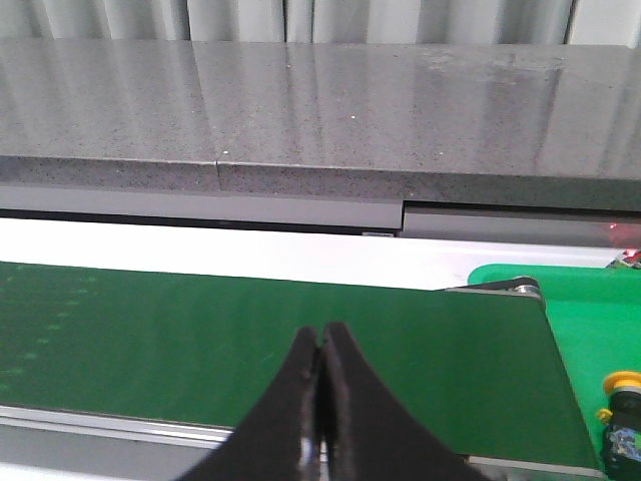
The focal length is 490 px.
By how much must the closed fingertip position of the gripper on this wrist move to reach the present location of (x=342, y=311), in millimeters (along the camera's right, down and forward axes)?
(17, 34, 280)

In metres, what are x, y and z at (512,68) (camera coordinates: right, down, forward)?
(0.349, -0.287, 0.889)

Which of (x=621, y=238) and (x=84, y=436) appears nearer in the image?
(x=84, y=436)

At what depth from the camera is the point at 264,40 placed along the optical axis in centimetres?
107.3

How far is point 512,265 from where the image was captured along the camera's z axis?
0.50 meters

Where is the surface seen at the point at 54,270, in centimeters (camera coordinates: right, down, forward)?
(-23.5, 3.7, 44.6)

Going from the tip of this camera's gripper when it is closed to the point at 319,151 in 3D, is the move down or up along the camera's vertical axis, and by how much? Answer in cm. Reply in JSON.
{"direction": "up", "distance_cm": 12.5}

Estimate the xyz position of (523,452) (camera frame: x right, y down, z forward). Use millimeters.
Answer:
(121, 131, 292)

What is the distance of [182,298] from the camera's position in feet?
1.35

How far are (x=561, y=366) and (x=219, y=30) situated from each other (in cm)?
97.9

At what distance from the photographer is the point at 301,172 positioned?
0.56 meters

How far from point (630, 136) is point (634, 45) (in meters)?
0.54

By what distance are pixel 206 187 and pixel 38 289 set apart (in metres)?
0.22

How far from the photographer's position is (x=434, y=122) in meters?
0.67

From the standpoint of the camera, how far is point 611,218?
1.879 ft

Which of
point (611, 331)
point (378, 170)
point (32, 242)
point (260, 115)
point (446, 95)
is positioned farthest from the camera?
point (446, 95)

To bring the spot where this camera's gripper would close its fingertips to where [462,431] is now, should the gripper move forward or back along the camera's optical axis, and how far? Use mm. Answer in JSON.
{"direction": "forward", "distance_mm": 188}

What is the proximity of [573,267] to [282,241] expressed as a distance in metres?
0.32

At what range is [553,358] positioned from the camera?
35.3cm

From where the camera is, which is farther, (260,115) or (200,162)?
(260,115)

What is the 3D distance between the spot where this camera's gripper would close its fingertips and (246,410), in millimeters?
227

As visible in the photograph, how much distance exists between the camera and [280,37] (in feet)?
3.52

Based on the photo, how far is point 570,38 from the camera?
103.5cm

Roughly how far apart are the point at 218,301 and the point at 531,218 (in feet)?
1.25

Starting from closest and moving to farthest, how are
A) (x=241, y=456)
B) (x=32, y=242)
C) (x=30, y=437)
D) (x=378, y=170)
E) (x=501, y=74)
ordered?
(x=241, y=456)
(x=30, y=437)
(x=378, y=170)
(x=32, y=242)
(x=501, y=74)

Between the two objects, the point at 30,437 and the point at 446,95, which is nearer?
the point at 30,437

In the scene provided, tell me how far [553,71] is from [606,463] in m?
0.72
